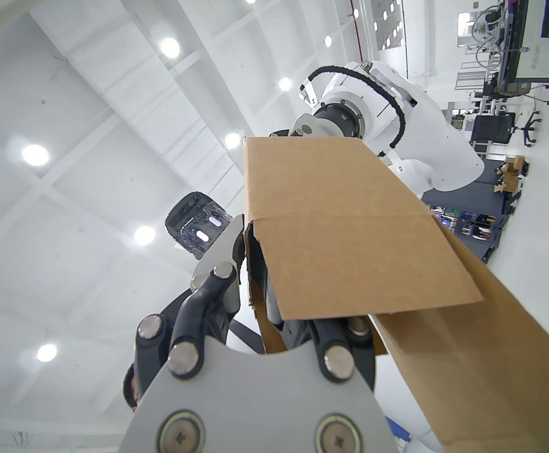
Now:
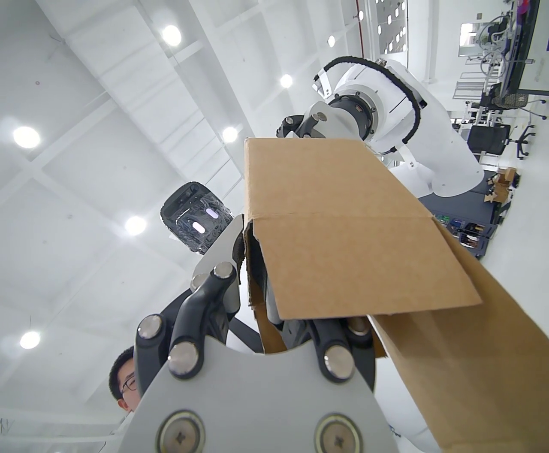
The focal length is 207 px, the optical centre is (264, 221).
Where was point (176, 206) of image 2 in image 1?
[180, 216]
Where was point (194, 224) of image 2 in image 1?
[198, 232]
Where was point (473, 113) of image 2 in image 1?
[477, 103]
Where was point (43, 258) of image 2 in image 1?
[56, 272]
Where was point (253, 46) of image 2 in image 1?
[250, 52]
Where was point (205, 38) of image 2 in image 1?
[203, 48]
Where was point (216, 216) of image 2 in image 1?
[219, 224]
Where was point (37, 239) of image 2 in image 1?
[50, 253]
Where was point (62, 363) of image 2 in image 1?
[78, 374]
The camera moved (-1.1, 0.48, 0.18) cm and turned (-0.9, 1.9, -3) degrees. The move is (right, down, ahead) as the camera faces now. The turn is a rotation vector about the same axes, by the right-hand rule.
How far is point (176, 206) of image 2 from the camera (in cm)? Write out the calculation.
In image 1: (180, 216)
Lens distortion: small
Without the rotation = (180, 216) rotated by (0.9, -1.9, 3) degrees = (172, 208)
Disparity in x = 172 - 176 = -4 px, too small to triangulate
Depth by eye: about 52.0 cm
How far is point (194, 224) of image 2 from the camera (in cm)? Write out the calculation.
In image 1: (198, 232)
Lens distortion: small
Without the rotation = (198, 232) rotated by (0.9, -1.9, 3) degrees = (190, 225)
Disparity in x = 190 - 194 = -4 px, too small to triangulate
Depth by eye: about 51.4 cm
